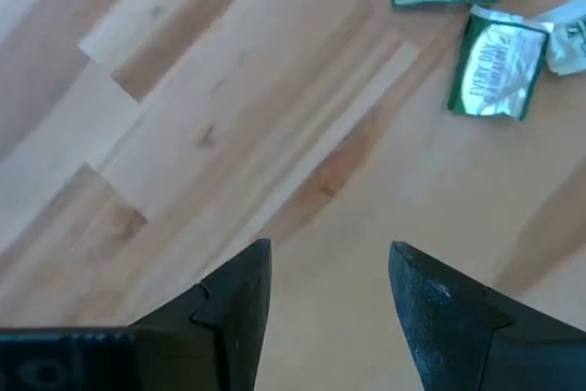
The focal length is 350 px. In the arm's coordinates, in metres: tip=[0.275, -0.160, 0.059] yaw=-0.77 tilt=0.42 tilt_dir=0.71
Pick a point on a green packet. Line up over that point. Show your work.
Green packet: pixel (496, 71)
Spot straight below the gripper: (319, 247)
Gap right in the picture ≈ 0.085 m
Gap up in the picture ≈ 0.084 m
Picture right, in the arm's axes = (cos(yaw), sin(yaw)) = (cos(-0.77), sin(-0.77)) = (0.718, -0.696)
Picture up, in the arm's axes = (-sin(yaw), cos(yaw)) = (0.696, 0.718)
Move = gap right × picture right + gap up × picture up = 0.085 × (0.718, -0.696) + 0.084 × (0.696, 0.718) = (0.119, 0.001) m
New position = tip + move = (0.275, -0.160) + (0.119, 0.001) = (0.394, -0.159) m
Distance to move = √(0.119² + 0.001²) = 0.119 m
Lined up already (within 0.02 m)? 0.119 ≥ 0.02, so no
